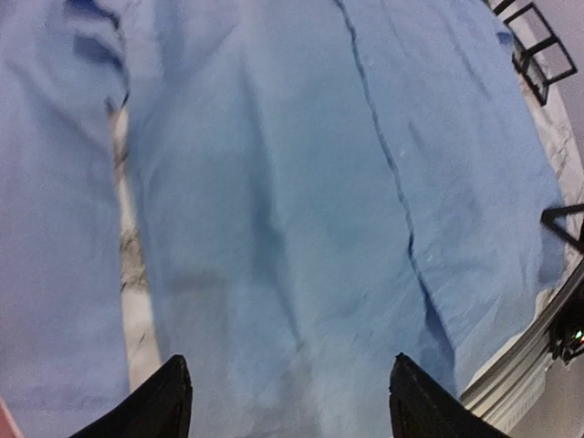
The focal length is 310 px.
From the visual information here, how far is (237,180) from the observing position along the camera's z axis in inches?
7.62

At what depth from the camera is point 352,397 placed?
21.1 centimetres

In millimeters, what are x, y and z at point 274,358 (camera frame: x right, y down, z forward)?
(-10, 96, 193)

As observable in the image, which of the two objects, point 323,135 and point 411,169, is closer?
point 323,135

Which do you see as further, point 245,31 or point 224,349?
point 245,31

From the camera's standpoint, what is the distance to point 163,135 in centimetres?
18.1

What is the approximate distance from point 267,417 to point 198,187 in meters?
0.164

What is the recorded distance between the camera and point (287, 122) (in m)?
0.211

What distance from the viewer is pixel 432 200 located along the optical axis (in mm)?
251

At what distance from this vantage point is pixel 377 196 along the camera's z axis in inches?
8.95

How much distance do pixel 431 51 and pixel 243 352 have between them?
33.5 cm

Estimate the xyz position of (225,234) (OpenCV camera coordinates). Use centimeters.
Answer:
(-3.8, 1.2, 18.5)

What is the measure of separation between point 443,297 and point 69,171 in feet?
1.000

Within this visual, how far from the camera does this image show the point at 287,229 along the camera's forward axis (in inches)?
7.77

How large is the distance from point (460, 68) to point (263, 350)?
13.44 inches

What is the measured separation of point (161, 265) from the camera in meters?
0.176

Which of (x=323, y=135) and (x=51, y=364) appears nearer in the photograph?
(x=51, y=364)
